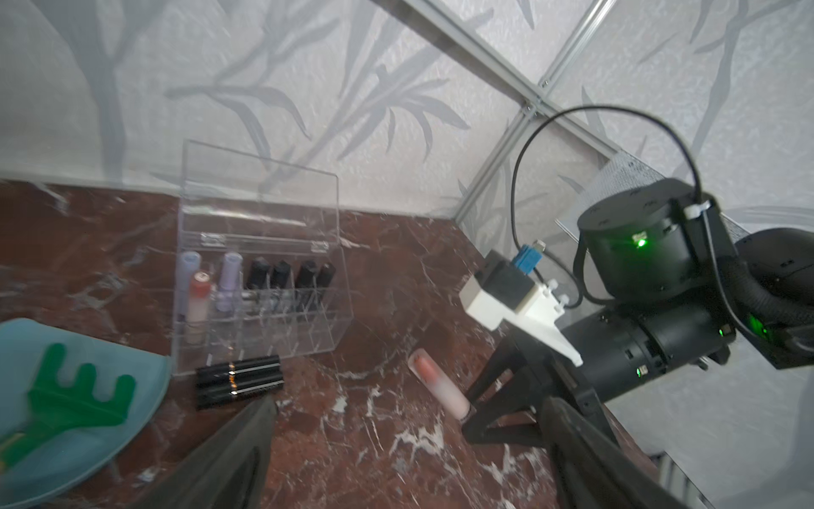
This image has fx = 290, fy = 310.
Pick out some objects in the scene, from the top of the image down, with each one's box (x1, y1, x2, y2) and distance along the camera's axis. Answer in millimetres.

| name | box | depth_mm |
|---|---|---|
| black lipstick tube | [245, 257, 270, 290] | 338 |
| black lipstick tube | [269, 261, 291, 313] | 346 |
| black lipstick tube | [309, 262, 336, 311] | 384 |
| black lipstick tube | [196, 355, 280, 388] | 305 |
| black lipstick tube | [196, 371, 284, 410] | 280 |

